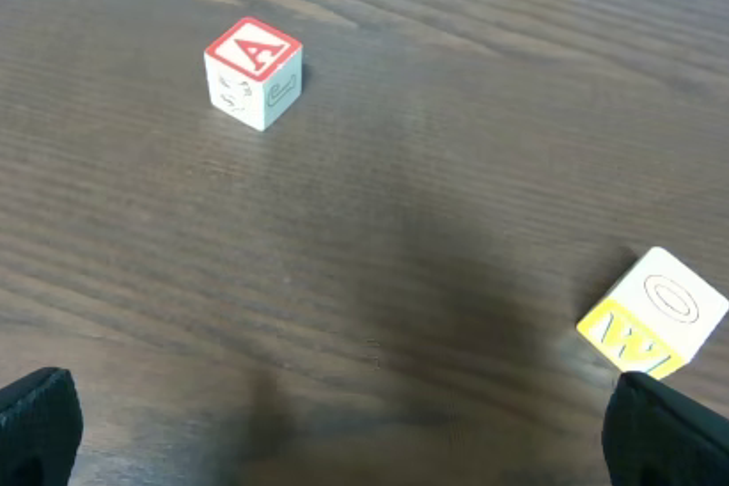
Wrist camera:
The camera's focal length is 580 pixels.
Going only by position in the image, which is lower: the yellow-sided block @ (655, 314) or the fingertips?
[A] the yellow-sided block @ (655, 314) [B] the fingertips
[B]
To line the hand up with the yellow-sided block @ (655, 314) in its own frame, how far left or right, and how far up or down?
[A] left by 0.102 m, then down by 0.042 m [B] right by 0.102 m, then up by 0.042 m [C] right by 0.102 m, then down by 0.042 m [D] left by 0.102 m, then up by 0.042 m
[C]
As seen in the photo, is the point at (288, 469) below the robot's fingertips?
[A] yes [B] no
[A]
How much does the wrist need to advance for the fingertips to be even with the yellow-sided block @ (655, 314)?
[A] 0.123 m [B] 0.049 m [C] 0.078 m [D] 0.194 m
[C]
